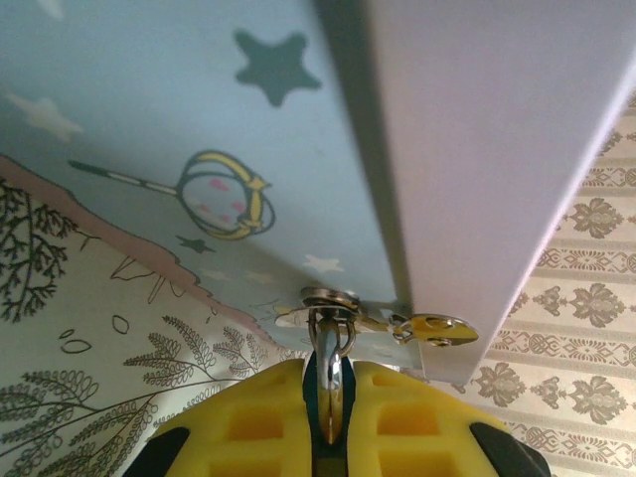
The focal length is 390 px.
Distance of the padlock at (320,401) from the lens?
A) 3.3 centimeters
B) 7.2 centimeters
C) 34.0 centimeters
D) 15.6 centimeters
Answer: B
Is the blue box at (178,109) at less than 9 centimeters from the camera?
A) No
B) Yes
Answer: B
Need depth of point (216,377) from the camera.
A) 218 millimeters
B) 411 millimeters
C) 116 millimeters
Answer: C
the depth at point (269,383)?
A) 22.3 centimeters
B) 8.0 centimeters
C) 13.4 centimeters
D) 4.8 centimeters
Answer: B
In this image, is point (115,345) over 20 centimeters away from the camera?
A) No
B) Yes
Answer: A
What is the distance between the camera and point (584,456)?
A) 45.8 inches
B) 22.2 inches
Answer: B
